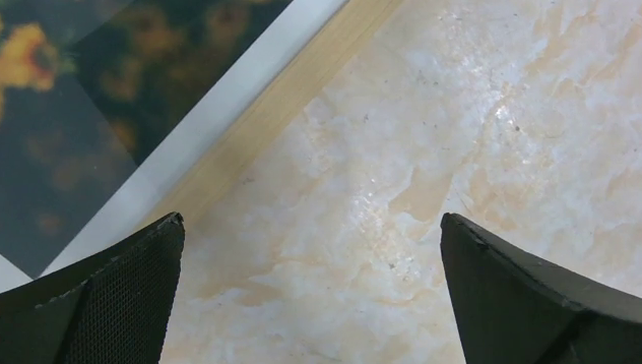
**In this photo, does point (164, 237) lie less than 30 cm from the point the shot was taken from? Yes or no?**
yes

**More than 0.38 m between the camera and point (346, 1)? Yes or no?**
no

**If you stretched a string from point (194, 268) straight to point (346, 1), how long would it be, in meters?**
0.17 m

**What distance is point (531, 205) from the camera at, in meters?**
0.27 m

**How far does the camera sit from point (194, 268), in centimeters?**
25 cm

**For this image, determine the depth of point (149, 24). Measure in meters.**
0.22 m

